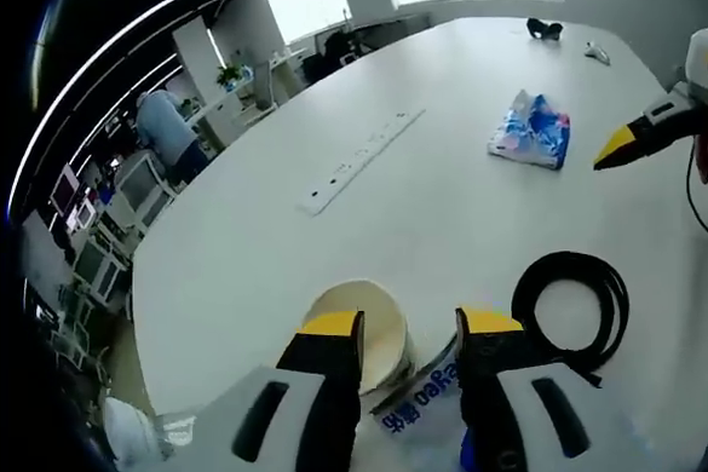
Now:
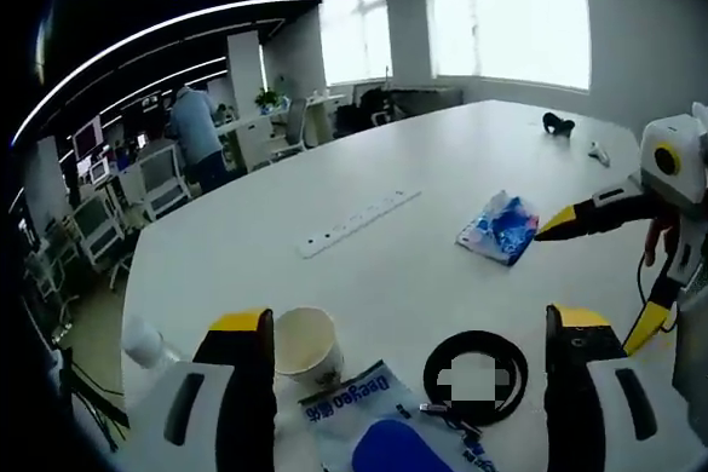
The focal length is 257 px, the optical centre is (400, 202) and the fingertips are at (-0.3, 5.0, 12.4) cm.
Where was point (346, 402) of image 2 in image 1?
[432, 395]
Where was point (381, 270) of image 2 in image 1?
[412, 204]
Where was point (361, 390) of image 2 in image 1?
[447, 373]
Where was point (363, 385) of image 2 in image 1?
[449, 365]
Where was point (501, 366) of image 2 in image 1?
[593, 293]
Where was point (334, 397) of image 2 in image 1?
[415, 394]
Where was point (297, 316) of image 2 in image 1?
[342, 296]
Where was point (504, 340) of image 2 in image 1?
[589, 258]
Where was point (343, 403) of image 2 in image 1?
[428, 398]
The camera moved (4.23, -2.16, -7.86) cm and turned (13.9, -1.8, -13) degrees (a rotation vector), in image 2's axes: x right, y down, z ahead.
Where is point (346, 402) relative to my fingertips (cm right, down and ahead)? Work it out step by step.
Match in image 1: (432, 395)
Lens distortion: too large to triangulate
Depth ≈ 18.5 cm
Right of the camera ≈ -5.1 cm
Down from the camera ≈ 19.0 cm
Offset = (right, down, depth) - fingertips = (-5.1, 19.0, 18.5) - (-0.3, 5.0, 12.4) = (-4.8, 14.0, 6.1) cm
Between the fingers? no
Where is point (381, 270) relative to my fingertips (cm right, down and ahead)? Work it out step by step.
Match in image 1: (412, 204)
Lens distortion: small
With the camera's turn undone = (412, 204) rotated by (-13.9, 1.8, 13) degrees = (413, 271)
Shift in x = 413 - 381 = 32 px
Pixels from centre = 413 - 400 = 13 px
Depth = (focal length · move right - pixels from centre · move ahead) / shift = (257 · 4.23 - 13 · (-7.86)) / 32 = (1087.11 - (-102.18)) / 32 = 1189.29 / 32 = 37.2 cm
Right of the camera ≈ -2.8 cm
Down from the camera ≈ 10.1 cm
Offset = (right, down, depth) - fingertips = (-2.8, 10.1, 37.2) - (-0.3, 5.0, 12.4) = (-2.5, 5.1, 24.8) cm
Between the fingers? no
